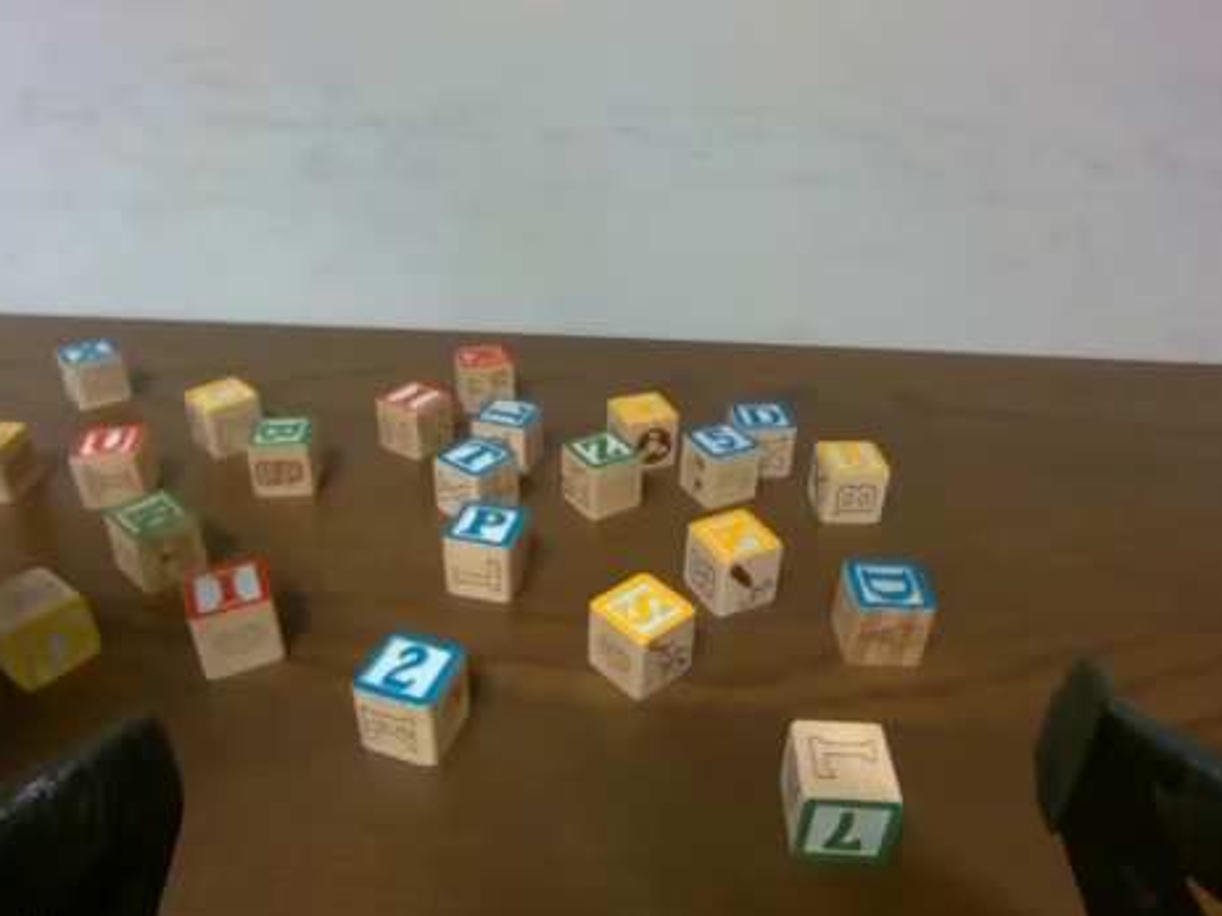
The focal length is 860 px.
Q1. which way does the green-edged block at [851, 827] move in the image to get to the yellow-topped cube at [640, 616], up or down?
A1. Up

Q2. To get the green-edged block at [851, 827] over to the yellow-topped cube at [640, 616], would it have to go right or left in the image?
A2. Left

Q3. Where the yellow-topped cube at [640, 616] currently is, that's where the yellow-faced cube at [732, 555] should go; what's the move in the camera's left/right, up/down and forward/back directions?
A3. Left by 39 mm, down by 19 mm and back by 33 mm

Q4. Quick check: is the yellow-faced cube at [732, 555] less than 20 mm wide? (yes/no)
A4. No

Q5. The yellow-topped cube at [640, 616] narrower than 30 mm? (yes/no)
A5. No

